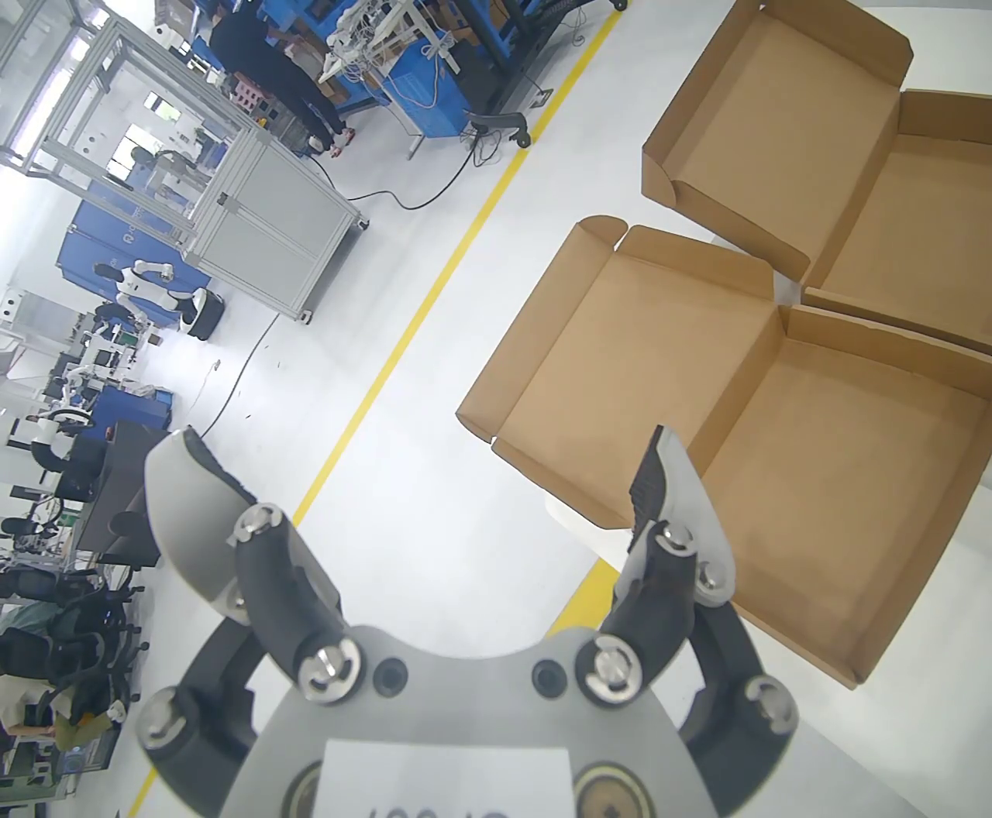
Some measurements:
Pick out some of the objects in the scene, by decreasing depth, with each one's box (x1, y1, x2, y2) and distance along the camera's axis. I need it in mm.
white black robot: [93, 260, 225, 341], 4071 mm
blue metal cabinet: [56, 169, 211, 326], 3789 mm
blue metal cabinet: [81, 386, 170, 439], 3502 mm
dark grey desk: [72, 421, 169, 567], 2558 mm
blue metal cabinet: [386, 39, 470, 138], 2078 mm
open brown cardboard box: [457, 216, 992, 686], 375 mm

